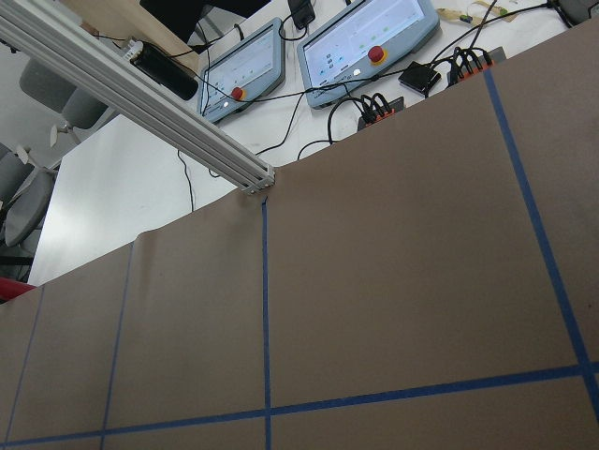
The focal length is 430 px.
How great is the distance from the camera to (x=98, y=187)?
57.60 inches

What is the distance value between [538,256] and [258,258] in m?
0.418

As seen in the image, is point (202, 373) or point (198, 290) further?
point (198, 290)

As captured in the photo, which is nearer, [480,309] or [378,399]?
[480,309]

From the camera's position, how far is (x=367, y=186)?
644 millimetres

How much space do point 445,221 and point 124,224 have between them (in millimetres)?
999

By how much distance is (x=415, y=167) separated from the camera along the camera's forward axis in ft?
1.990

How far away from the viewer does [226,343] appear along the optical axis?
70.0cm

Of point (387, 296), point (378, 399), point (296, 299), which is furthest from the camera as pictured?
point (296, 299)

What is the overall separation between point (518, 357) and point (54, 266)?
4.719 feet

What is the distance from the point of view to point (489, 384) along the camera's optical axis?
451mm

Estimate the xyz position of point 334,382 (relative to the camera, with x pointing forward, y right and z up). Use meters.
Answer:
(0.559, 0.044, -0.204)

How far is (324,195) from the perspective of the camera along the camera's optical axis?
2.262 ft

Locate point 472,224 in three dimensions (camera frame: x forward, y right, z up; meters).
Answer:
(0.527, 0.209, -0.001)

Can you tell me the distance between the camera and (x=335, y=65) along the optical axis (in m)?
0.910

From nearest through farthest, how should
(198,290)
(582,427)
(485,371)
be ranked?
(582,427), (485,371), (198,290)

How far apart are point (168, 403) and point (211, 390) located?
0.100m

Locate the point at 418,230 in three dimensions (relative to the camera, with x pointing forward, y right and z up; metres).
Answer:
(0.568, 0.155, -0.009)

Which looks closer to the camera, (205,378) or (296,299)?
(296,299)

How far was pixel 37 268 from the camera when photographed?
1.516 metres

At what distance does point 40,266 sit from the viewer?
150.9 cm

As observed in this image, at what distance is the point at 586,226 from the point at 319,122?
577mm

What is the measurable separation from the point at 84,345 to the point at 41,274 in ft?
2.210
